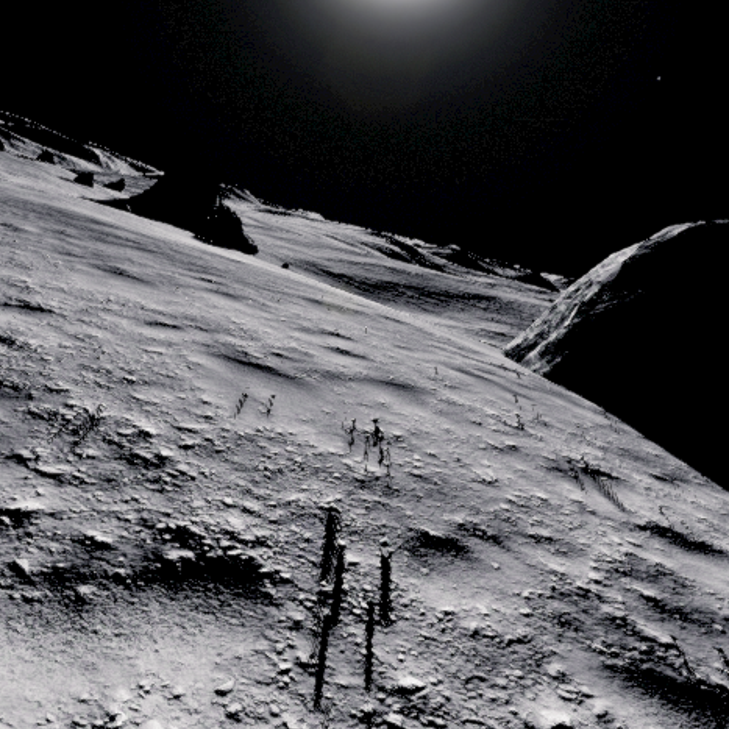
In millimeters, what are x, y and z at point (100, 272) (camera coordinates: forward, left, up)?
(7478, 4049, 1394)

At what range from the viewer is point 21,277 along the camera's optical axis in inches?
233

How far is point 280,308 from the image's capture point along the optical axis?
864cm

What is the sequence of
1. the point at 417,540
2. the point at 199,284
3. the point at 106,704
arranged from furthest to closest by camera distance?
the point at 199,284 > the point at 417,540 > the point at 106,704

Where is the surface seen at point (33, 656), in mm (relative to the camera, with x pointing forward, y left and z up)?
(1400, 1024, -903)

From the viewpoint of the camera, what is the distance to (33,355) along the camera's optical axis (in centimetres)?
366

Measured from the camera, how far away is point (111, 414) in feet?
10.3

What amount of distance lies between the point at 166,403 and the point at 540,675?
283cm

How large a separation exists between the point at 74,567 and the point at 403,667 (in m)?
1.33

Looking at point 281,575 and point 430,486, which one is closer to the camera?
point 281,575

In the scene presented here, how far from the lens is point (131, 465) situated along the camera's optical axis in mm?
2639

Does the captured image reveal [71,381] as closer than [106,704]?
No

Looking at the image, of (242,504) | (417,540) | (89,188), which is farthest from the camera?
(89,188)

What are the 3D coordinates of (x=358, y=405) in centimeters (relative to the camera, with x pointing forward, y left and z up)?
(475, 7, -40)

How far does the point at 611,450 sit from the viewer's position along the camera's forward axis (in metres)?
6.30

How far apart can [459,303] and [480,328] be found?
1197cm

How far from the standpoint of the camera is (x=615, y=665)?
227cm

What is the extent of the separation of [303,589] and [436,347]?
782 centimetres

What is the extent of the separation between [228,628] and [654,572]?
9.37 ft

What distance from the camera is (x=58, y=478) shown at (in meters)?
2.33

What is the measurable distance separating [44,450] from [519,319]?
6636 centimetres

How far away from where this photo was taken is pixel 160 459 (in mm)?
2785

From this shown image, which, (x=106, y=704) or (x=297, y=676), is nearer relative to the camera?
(x=106, y=704)
